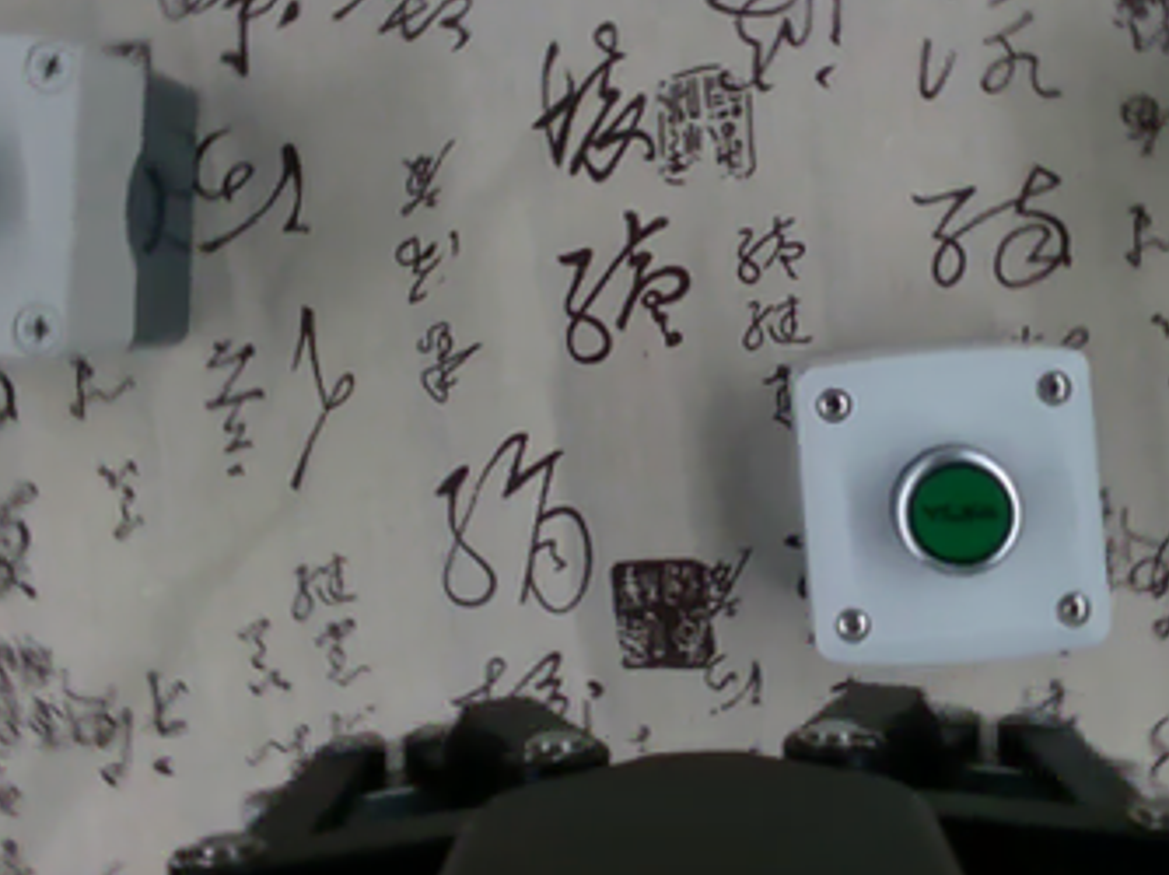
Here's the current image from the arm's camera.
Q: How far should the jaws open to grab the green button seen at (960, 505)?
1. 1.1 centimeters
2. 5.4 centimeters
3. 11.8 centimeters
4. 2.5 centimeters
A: 4.
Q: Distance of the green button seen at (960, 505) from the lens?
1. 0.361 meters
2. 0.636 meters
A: 1.
